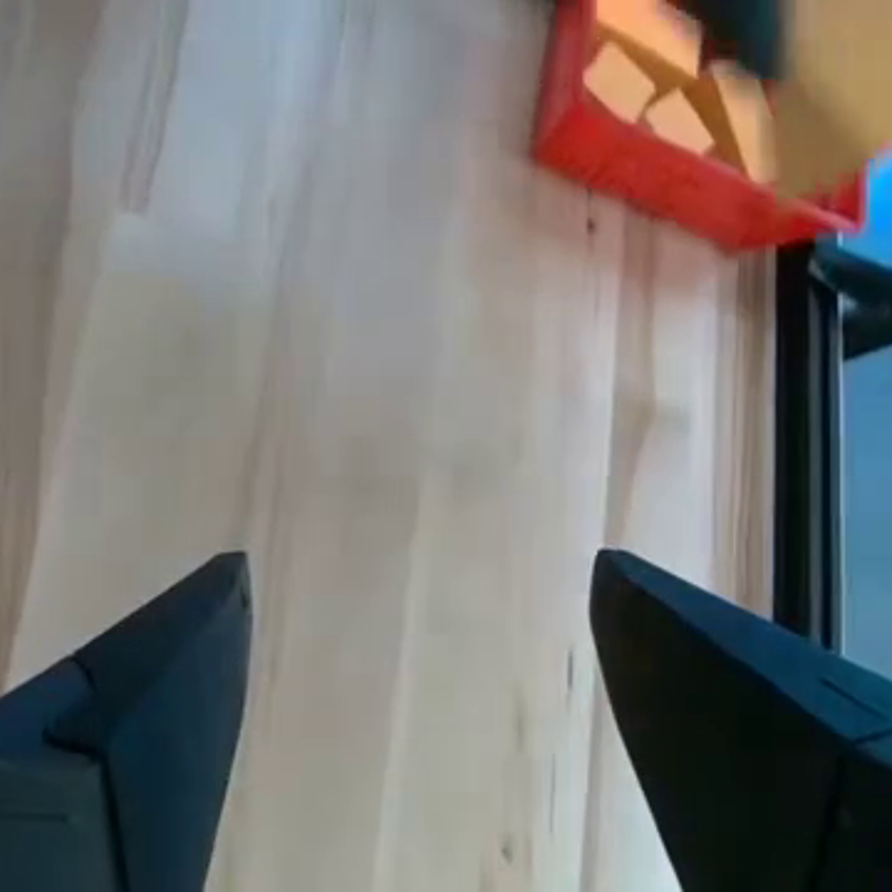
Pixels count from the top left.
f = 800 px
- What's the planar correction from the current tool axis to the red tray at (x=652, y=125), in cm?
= 12 right, 7 up
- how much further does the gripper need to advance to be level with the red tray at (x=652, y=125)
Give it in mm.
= 283
